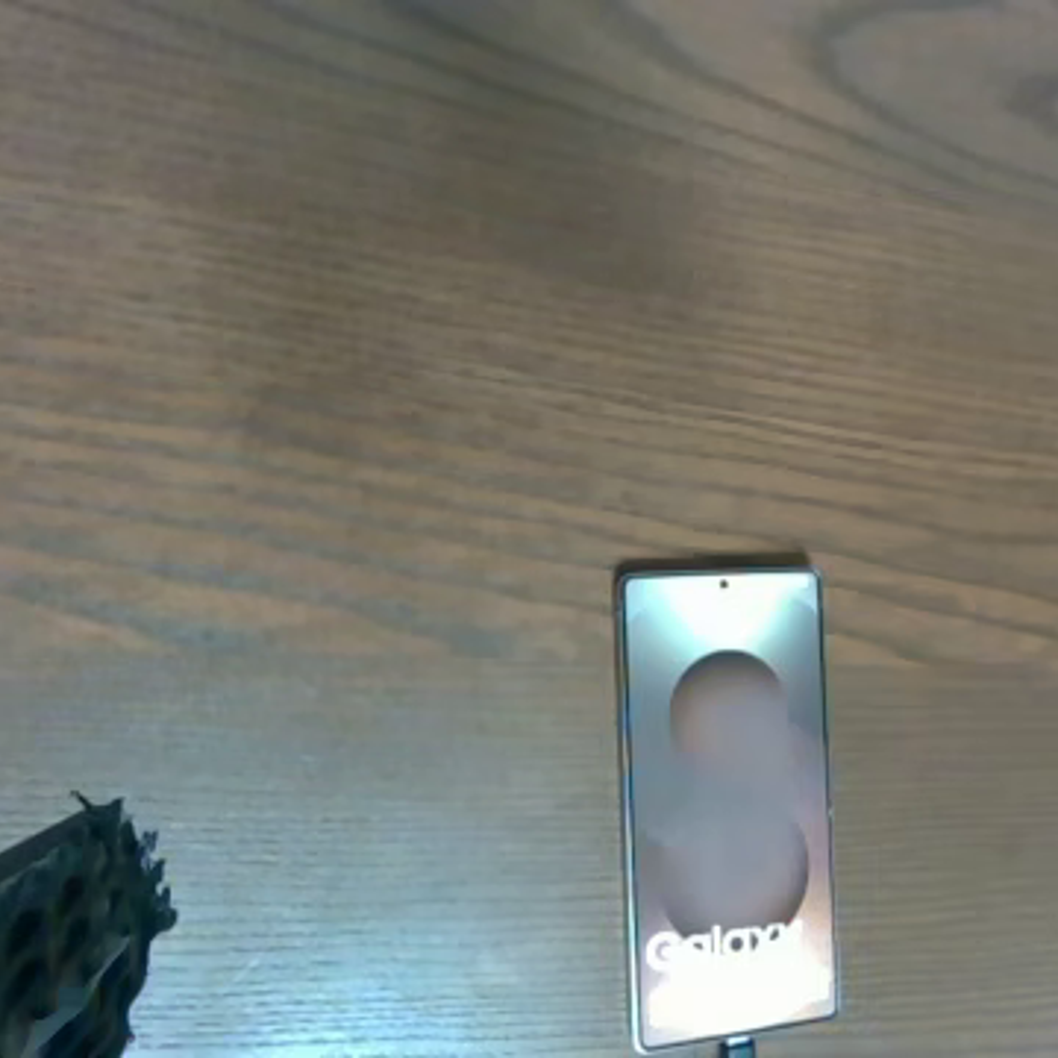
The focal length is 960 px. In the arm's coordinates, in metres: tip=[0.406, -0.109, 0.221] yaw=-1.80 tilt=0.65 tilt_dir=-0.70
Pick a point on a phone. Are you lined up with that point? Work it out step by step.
Phone: at (733, 956)
Going straight down, the gripper lands at: (372, 709)
Gap right in the image ~ 0.124 m
Gap up in the image ~ -0.085 m
Image right, in the arm's axes = (cos(yaw), sin(yaw)) = (cos(-1.80), sin(-1.80)) = (-0.227, -0.974)
Image up, in the arm's axes = (-sin(yaw), cos(yaw)) = (0.974, -0.227)
Move = gap right * image right + gap up * image up = 0.124 * (-0.227, -0.974) + (-0.085) * (0.974, -0.227) = (-0.111, -0.101) m
Goal = tip + move = (0.406, -0.109) + (-0.111, -0.101) = (0.295, -0.210) m
Distance to move = sqrt((-0.111)**2 + (-0.101)**2) = 0.150 m
Lined up (within 0.02 m)? 0.150 >= 0.02, so no
